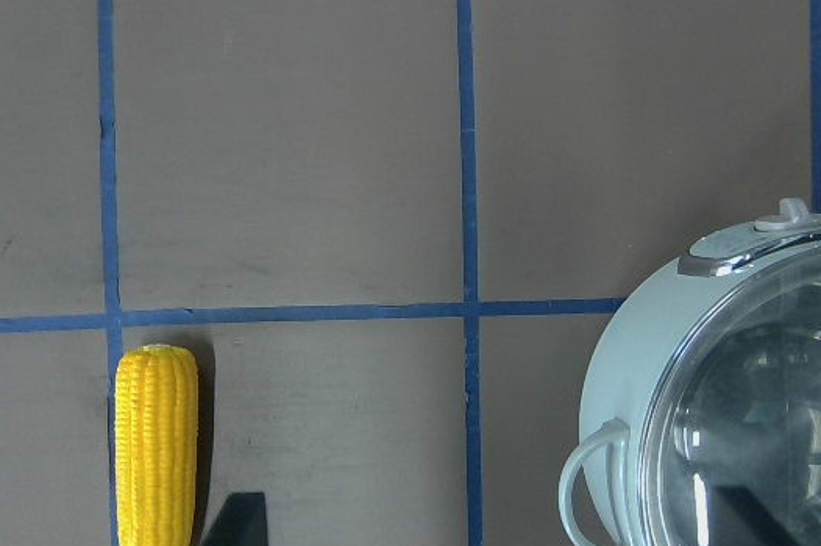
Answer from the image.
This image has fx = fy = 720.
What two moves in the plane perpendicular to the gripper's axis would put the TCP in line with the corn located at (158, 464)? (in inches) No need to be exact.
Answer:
Left by 7 inches, down by 4 inches
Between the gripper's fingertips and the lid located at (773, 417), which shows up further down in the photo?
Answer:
The gripper's fingertips
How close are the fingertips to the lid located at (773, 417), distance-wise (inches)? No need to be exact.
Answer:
~13 inches
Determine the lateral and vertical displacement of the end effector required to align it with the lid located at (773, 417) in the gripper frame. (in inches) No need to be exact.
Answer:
Right by 8 inches, down by 3 inches
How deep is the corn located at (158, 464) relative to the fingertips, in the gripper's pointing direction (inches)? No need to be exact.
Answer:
~11 inches
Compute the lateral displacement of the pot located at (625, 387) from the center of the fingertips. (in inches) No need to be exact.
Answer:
Right by 4 inches
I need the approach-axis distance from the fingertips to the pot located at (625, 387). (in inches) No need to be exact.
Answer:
~9 inches
